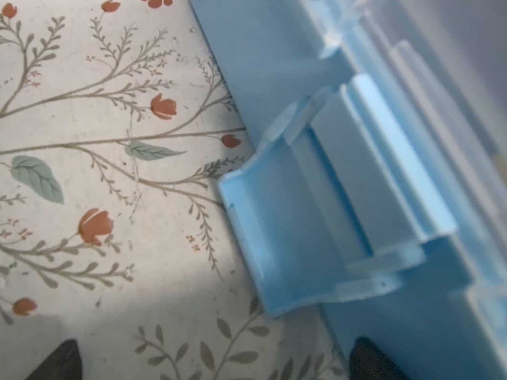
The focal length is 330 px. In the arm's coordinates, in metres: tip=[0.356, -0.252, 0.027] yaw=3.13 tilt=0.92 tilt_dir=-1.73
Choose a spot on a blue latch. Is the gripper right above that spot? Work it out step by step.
Blue latch: at (292, 233)
Spot straight below the gripper: (204, 358)
Gap right in the image ≈ 0.022 m
Gap up in the image ≈ 0.032 m
Image right, in the arm's axes = (cos(yaw), sin(yaw)) = (cos(3.13), sin(3.13)) = (-1.000, 0.012)
Image up, in the arm's axes = (-sin(yaw), cos(yaw)) = (-0.012, -1.000)
Move = gap right × image right + gap up × image up = 0.022 × (-1.000, 0.012) + 0.032 × (-0.012, -1.000) = (-0.022, -0.032) m
Goal = tip + move = (0.356, -0.252) + (-0.022, -0.032) = (0.334, -0.284) m
Length of the move = √((-0.022)² + (-0.032)²) = 0.039 m
Lined up (within 0.02 m)? 0.039 ≥ 0.02, so no
